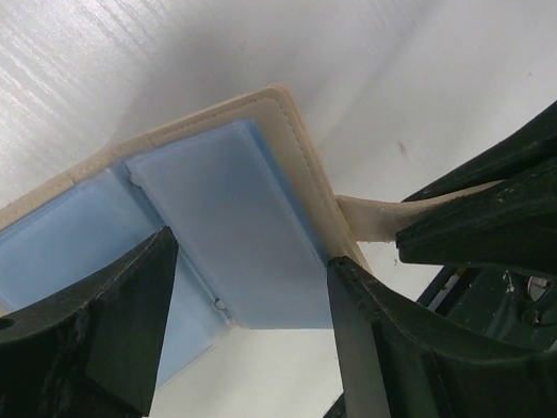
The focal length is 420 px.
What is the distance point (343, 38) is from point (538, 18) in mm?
148

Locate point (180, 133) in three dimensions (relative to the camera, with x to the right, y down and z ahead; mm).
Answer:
(-36, -27, 151)

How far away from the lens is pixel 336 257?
14.1cm

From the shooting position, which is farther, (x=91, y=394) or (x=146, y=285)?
(x=146, y=285)

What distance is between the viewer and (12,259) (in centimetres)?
15.6

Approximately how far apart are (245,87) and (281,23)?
0.110ft

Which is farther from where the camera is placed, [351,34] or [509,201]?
[351,34]

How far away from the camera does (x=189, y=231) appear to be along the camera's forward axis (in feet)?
0.552

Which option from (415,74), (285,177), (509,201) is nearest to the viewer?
(509,201)

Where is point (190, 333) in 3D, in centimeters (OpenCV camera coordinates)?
(-4.2, 5.8, 19.4)

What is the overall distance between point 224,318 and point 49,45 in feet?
0.450

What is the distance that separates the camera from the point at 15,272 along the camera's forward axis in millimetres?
157

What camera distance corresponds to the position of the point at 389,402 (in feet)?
0.254

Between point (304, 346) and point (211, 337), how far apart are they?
0.190 ft

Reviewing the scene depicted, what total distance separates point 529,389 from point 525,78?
0.284 metres

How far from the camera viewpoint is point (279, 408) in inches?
9.25

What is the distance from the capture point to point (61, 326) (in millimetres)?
74

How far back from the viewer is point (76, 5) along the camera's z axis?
0.492 ft

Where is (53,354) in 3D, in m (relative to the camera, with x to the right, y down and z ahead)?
(-0.037, 0.024, 0.066)

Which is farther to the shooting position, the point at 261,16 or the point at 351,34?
the point at 351,34

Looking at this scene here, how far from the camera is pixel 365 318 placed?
0.308 ft

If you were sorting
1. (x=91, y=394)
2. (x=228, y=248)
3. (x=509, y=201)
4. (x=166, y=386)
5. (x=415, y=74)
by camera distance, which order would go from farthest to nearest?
(x=415, y=74) > (x=166, y=386) > (x=228, y=248) > (x=509, y=201) > (x=91, y=394)

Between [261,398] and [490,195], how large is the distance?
175mm
